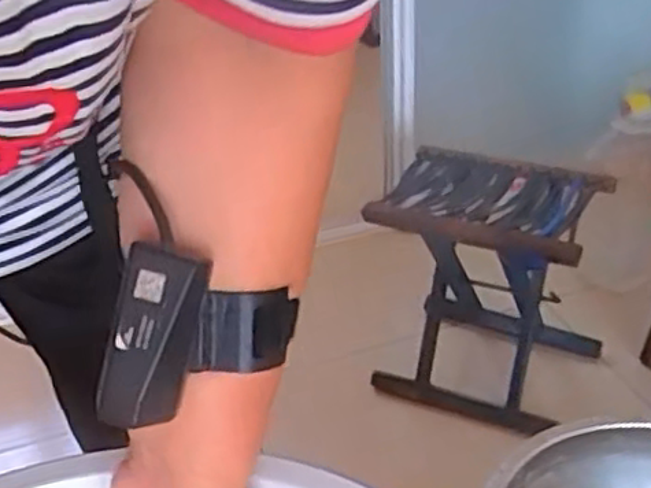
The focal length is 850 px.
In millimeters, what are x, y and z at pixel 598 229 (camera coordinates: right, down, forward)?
(475, -25, 1486)

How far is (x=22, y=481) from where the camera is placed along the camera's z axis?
0.43 metres

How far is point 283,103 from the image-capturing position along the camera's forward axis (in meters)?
0.35

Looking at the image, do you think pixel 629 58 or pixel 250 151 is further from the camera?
pixel 629 58

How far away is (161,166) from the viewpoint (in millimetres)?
354

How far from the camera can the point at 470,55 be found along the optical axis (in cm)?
216.4

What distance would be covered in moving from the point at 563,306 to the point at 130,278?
1.22 metres

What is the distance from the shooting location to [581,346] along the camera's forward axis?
1366 mm

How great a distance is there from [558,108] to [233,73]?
1.76 metres

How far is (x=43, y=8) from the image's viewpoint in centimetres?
24.5

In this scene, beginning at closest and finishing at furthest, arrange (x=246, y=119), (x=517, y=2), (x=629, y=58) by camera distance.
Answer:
(x=246, y=119) → (x=629, y=58) → (x=517, y=2)

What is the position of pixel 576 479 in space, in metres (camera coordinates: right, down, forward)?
(0.158, 0.148, 0.537)

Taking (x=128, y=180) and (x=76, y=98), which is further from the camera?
(x=128, y=180)

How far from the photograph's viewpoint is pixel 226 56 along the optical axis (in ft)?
1.14

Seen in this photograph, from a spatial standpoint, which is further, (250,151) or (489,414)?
(489,414)

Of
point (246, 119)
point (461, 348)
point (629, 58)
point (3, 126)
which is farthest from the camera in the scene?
point (629, 58)

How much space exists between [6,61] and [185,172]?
0.12m

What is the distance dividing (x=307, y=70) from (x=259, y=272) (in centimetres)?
8.7

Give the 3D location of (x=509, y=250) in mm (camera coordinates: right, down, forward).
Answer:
(238, 8, 1104)

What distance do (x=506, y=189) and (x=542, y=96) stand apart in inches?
34.87

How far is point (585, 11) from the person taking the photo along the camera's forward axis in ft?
6.44

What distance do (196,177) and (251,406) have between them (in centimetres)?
10.8

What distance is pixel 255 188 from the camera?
1.162 ft
